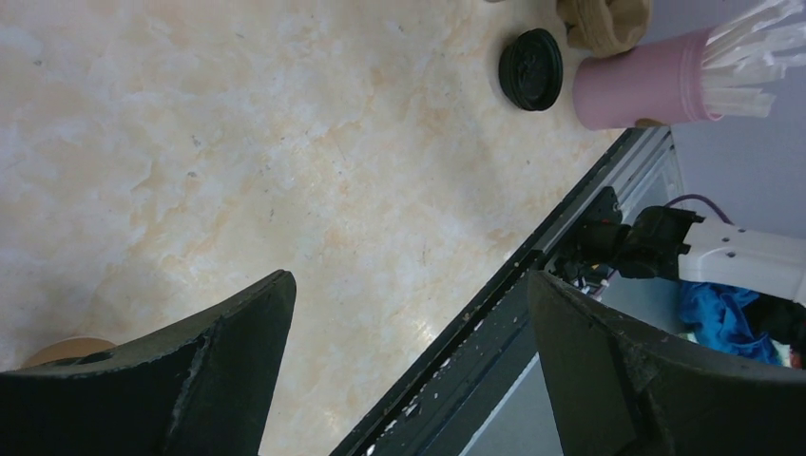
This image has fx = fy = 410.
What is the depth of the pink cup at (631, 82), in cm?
48.4
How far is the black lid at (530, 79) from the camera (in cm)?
46.1
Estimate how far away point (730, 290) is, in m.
0.795
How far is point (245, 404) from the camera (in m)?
0.107
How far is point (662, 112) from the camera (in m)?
0.504
